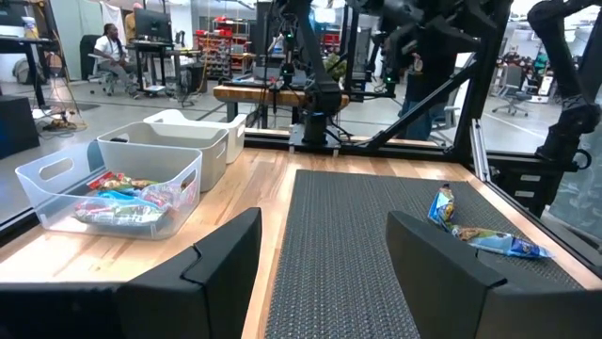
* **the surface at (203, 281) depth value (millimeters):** 60
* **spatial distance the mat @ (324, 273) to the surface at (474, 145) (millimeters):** 546
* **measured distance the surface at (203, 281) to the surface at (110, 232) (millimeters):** 417
